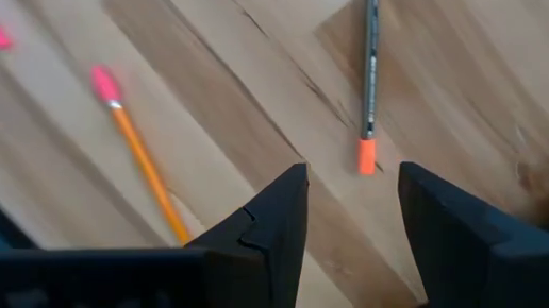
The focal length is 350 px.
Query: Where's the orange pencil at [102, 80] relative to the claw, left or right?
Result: left
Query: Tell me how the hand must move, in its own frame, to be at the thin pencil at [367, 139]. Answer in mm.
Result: 15 mm right, 35 mm down, 108 mm forward
